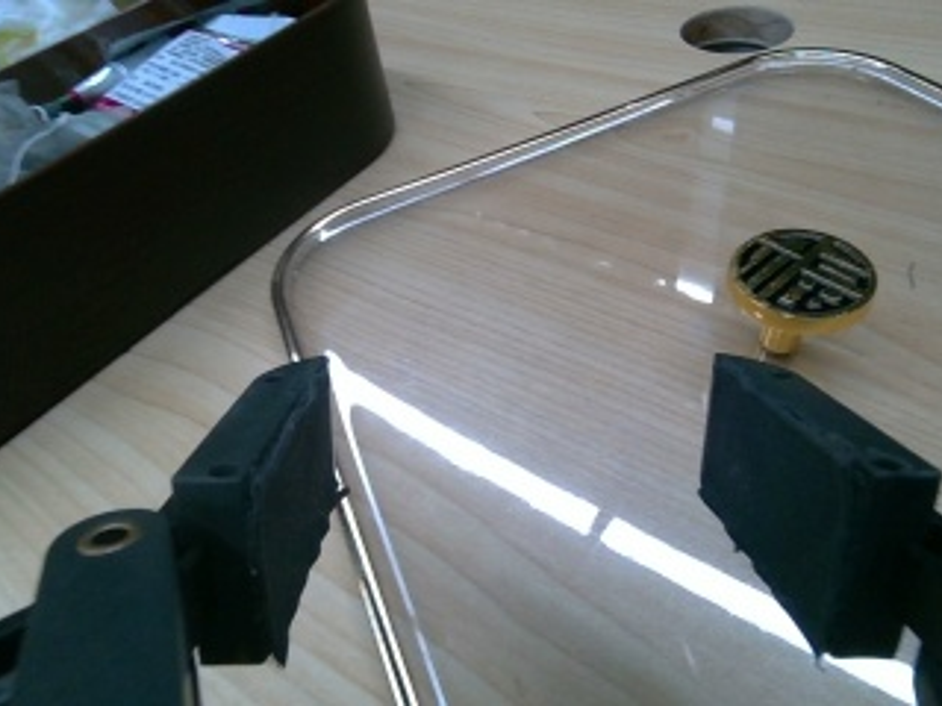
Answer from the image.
**Question:** How wide is the round gold knob located at (802, 272), for grasping purposes (inches)?
**Answer:** 1.3 inches

**Question:** What's the depth of the round gold knob located at (802, 272) in this frame (inches)?
**Answer:** 6.1 inches

